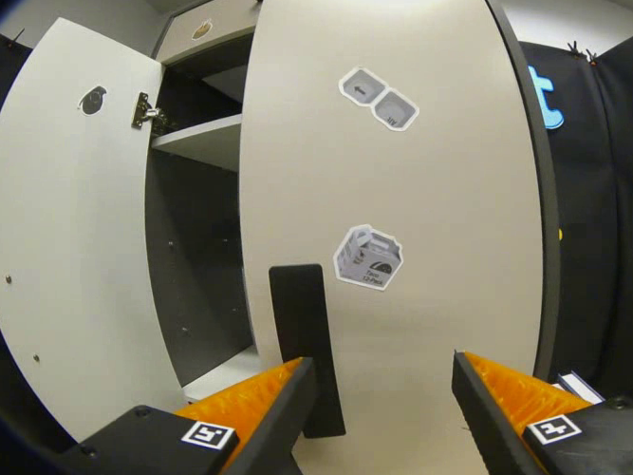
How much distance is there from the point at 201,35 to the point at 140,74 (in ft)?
0.35

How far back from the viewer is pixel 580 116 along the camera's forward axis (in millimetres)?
637

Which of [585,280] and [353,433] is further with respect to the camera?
[585,280]

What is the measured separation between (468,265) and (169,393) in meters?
0.42

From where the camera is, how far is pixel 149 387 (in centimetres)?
31.2

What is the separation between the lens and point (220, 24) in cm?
31.7

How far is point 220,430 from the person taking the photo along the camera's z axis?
0.247 ft

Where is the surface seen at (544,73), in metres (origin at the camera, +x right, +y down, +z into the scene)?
(0.741, -0.638, 0.668)

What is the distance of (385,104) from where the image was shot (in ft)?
0.77

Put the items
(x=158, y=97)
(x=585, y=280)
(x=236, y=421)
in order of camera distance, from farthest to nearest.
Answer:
1. (x=585, y=280)
2. (x=158, y=97)
3. (x=236, y=421)

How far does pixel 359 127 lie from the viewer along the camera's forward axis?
0.784 feet

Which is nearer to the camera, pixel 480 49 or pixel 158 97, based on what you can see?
pixel 480 49

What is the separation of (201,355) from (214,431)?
433 millimetres

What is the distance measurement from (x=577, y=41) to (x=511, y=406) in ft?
5.01

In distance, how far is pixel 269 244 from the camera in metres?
0.25

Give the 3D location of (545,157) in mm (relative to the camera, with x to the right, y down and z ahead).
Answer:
(204, -82, 209)

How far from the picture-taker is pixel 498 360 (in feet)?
0.73

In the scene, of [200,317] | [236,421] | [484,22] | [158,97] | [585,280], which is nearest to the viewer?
[236,421]

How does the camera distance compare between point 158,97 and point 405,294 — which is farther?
point 158,97

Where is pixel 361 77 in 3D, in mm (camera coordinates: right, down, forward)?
(34, -163, 237)

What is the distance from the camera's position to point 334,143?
0.24 m

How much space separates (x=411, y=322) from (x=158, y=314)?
330mm

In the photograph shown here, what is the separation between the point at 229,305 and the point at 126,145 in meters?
0.37
